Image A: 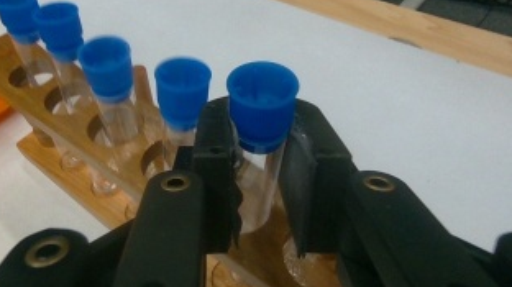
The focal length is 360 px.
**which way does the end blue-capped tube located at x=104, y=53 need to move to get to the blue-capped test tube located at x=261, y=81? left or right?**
Right

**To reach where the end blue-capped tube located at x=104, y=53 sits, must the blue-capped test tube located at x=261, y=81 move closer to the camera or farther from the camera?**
Farther

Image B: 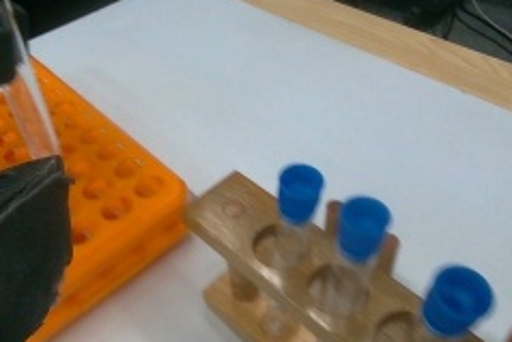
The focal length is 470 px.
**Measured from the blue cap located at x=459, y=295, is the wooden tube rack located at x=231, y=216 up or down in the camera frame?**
Up

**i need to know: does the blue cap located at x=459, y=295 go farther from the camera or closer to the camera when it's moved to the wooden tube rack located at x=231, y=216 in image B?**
Farther

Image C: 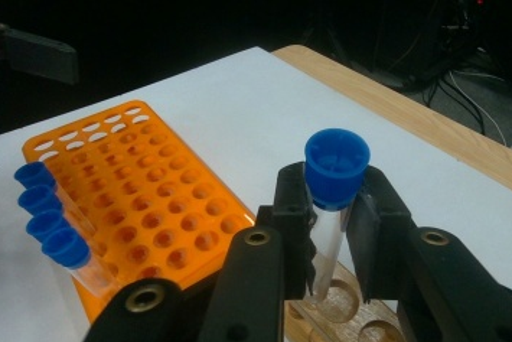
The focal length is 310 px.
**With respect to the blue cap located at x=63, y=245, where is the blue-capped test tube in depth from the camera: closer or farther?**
Closer

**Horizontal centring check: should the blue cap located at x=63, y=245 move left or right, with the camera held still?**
Right

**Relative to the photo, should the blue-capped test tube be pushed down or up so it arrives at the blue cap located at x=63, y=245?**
Down

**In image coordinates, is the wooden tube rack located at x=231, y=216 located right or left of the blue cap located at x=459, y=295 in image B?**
Left

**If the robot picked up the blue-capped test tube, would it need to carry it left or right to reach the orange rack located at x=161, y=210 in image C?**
Left

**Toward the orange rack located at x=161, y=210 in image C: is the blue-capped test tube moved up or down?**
Down

